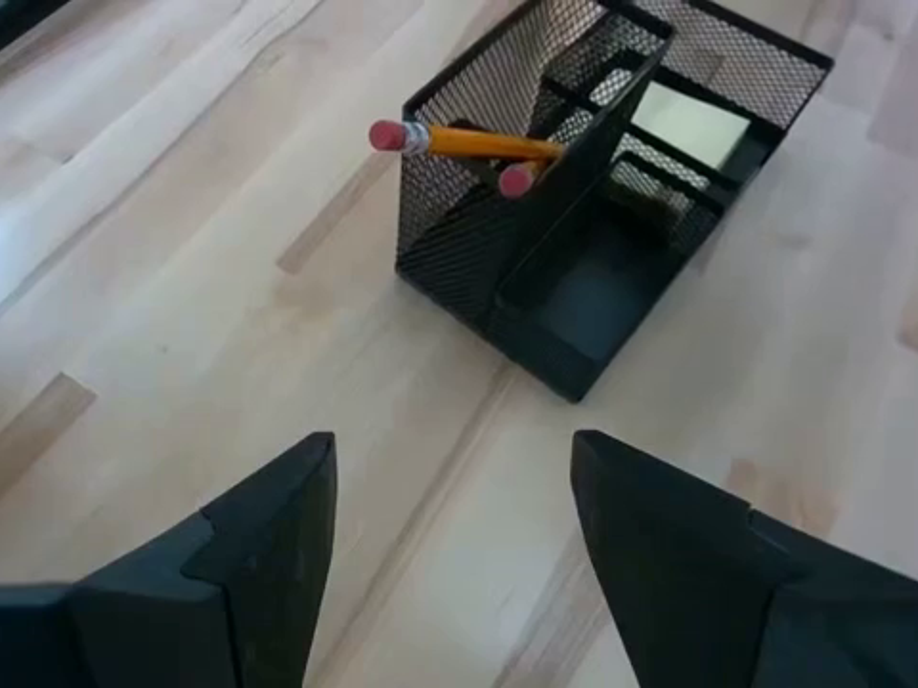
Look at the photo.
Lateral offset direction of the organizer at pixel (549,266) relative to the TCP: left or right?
Right.
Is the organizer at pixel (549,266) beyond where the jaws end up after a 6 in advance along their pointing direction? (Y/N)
Y.
